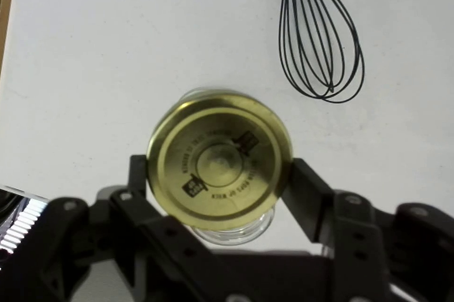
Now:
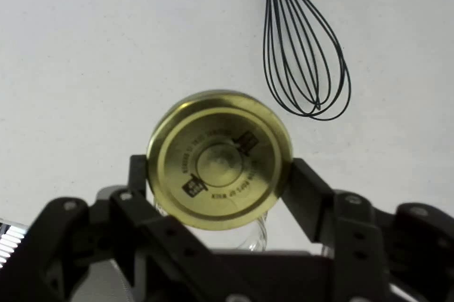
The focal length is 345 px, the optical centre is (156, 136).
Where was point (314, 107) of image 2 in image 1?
[327, 89]
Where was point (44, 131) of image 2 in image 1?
[65, 109]
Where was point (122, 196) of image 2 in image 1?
on the gripper
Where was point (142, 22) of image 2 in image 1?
[161, 4]
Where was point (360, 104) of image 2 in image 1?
[373, 87]
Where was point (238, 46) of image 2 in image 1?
[254, 29]
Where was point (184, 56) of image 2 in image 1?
[201, 38]
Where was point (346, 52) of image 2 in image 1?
[362, 36]
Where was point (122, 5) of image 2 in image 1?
out of view
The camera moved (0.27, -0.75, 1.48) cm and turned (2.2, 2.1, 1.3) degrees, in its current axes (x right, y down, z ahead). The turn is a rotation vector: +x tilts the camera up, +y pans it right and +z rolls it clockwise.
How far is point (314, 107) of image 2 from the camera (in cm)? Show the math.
Match in image 1: (327, 89)
Lens distortion: small
Without the rotation = (327, 89) rotated by (-2.2, -2.1, -1.3) degrees = (310, 99)
Parallax in y = 99 - 107 = -8 px, too small to triangulate
Depth by eye ~ 34.7 cm
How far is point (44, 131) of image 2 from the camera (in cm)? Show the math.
Match in image 1: (65, 109)
Lens distortion: small
Without the rotation = (65, 109) rotated by (-2.2, -2.1, -1.3) degrees = (51, 124)
Parallax in x = 51 - 44 = 7 px, too small to triangulate
Depth by eye ~ 37.7 cm
